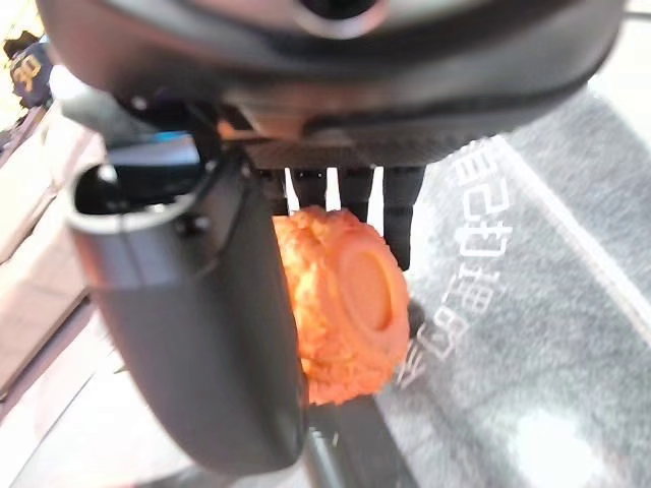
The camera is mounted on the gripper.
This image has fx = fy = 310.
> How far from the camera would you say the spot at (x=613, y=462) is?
8.6 cm
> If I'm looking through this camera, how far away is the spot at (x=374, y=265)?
11.8 cm
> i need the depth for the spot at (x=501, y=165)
14.0 cm
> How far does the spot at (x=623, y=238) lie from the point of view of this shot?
10.2 cm
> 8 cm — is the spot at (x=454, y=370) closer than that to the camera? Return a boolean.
False
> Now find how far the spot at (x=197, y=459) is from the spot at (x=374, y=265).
8.0 cm
